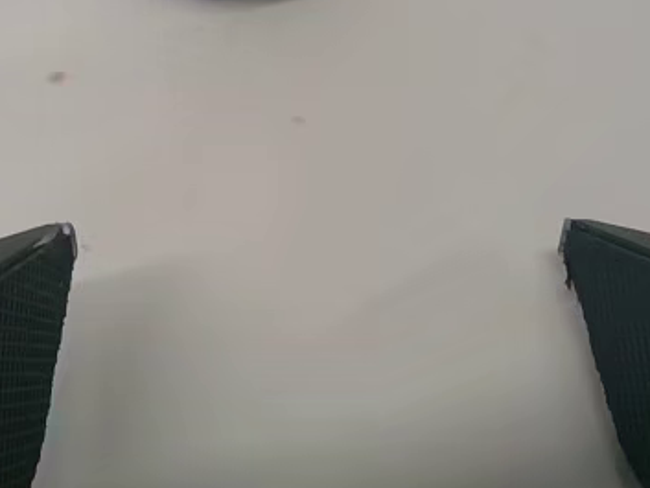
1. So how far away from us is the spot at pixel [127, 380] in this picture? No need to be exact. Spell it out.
ninety-four millimetres
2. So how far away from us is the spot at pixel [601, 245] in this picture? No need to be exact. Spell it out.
ninety-six millimetres
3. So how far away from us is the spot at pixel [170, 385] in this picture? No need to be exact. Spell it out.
ninety-five millimetres
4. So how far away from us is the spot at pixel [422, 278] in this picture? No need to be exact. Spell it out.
one hundred eleven millimetres
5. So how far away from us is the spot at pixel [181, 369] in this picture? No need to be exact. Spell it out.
ninety-seven millimetres
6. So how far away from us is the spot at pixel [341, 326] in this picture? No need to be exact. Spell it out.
one hundred six millimetres
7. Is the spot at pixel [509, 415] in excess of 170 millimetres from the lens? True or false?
false
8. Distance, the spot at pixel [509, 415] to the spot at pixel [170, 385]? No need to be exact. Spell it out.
forty-five millimetres
